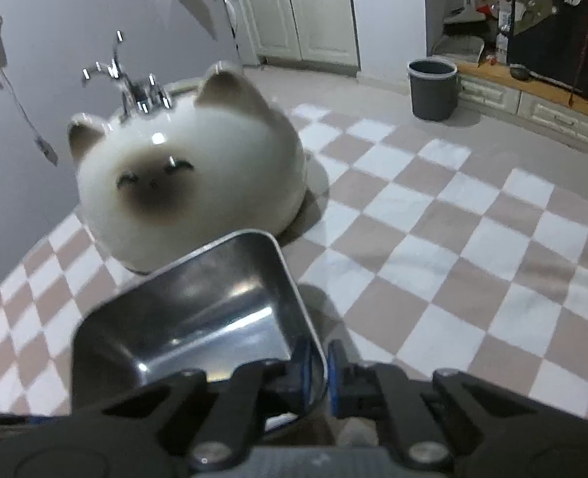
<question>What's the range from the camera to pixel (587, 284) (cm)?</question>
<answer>Around 19.4 cm.</answer>
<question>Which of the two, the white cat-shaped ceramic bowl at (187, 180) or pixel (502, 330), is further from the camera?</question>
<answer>The white cat-shaped ceramic bowl at (187, 180) sits farther back.</answer>
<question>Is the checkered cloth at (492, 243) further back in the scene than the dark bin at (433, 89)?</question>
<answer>No</answer>
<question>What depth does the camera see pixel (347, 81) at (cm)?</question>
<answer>201.8 cm, roughly.</answer>
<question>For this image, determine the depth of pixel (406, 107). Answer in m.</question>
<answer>It's 1.709 m away.</answer>
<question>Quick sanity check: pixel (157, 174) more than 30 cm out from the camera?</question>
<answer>No</answer>
